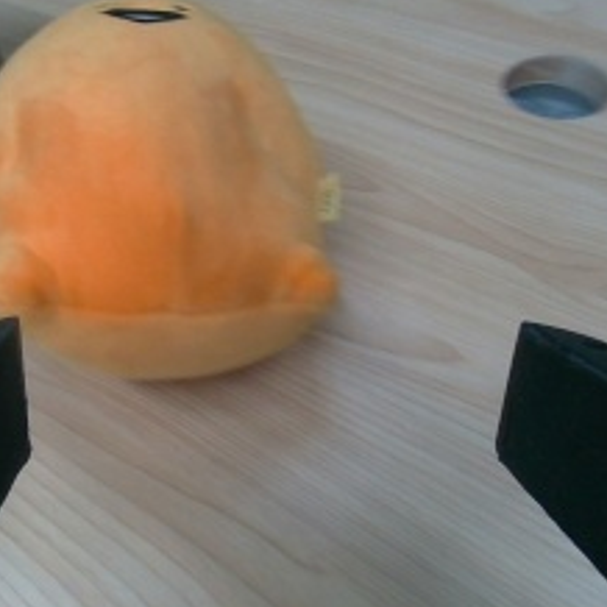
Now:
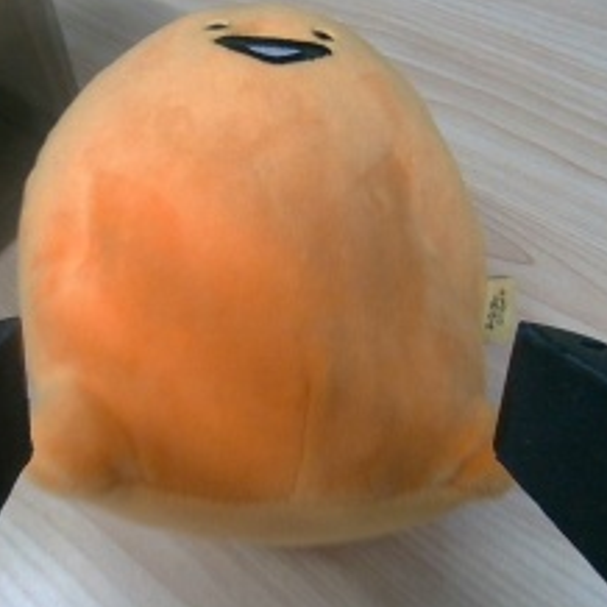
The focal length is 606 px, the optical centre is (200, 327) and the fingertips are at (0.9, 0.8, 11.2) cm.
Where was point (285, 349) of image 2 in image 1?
[153, 194]
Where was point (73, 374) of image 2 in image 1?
[9, 237]
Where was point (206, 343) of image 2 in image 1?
[99, 199]
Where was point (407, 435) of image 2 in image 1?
[249, 257]
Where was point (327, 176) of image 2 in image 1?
[179, 87]
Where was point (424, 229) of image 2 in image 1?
[261, 133]
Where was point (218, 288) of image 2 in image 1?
[106, 160]
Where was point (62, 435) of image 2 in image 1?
[4, 272]
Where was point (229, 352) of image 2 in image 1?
[115, 201]
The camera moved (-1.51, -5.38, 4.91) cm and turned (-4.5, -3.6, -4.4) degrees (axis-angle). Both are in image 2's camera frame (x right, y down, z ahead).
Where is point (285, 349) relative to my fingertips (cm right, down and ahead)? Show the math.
In image 1: (153, 194)
Lens distortion: small
With the camera's turn undone = (153, 194) rotated by (4.5, 3.6, 4.4) degrees = (203, 142)
Parallax in y = 142 - 349 = -207 px
Pixels from centre = 142 - 327 = -185 px
Depth = (focal length × move down - pixels from centre × move ahead) / parallax = (606 × (-5.38) - (-185) × 4.91) / (-207) = (-3260.28 - (-908.35)) / (-207) = -2351.93 / (-207) = 11.4 cm
Right of the camera = (x - centre x) × depth / focal length = (285 - 200) × 11.4 / 606 = 1.6 cm
Down from the camera = (y - centre y) × depth / focal length = (349 - 327) × 11.4 / 606 = 0.4 cm
Offset = (right, down, depth) - fingertips = (1.6, 0.4, 11.4) - (0.9, 0.8, 11.2) = (0.7, -0.4, 0.2) cm
Between the fingers? yes
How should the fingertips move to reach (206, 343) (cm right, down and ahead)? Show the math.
In image 1: (99, 199)
Lens distortion: small
With the camera's turn undone = (99, 199) rotated by (4.5, 3.6, 4.4) degrees = (148, 144)
Parallax in y = 144 - 343 = -199 px
Pixels from centre = 144 - 327 = -183 px
Depth = (focal length × move down - pixels from centre × move ahead) / parallax = (606 × (-5.38) - (-183) × 4.91) / (-199) = (-3260.28 - (-898.53)) / (-199) = -2361.75 / (-199) = 11.9 cm
Right of the camera = (x - centre x) × depth / focal length = (206 - 200) × 11.9 / 606 = 0.1 cm
Down from the camera = (y - centre y) × depth / focal length = (343 - 327) × 11.9 / 606 = 0.3 cm
Offset = (right, down, depth) - fingertips = (0.1, 0.3, 11.9) - (0.9, 0.8, 11.2) = (-0.8, -0.5, 0.7) cm
Between the fingers? maybe
